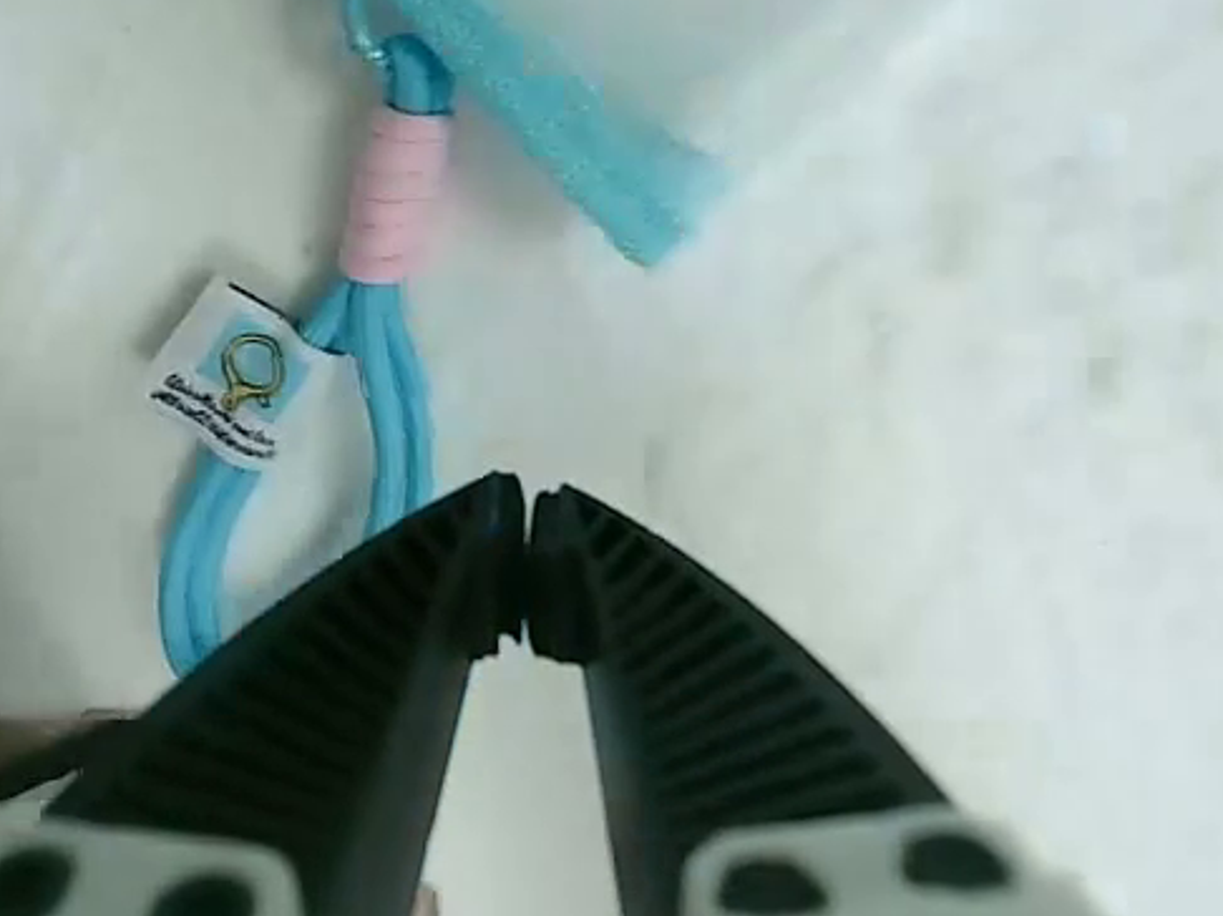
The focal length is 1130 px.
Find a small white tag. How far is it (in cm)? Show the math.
Location: (225, 376)
Edge pixels: (195, 434), (282, 318)
Size in the image = √((282 − 195)² + (434 − 318)²) = 145 px
Physical size ≈ 2.8 cm
Distance = focal length × physical size ÷ size in the image = 1130 × 2.8 ÷ 145 = 21.8 cm
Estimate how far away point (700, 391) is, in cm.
20.6
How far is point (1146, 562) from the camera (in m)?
0.208
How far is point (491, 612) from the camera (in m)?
0.127
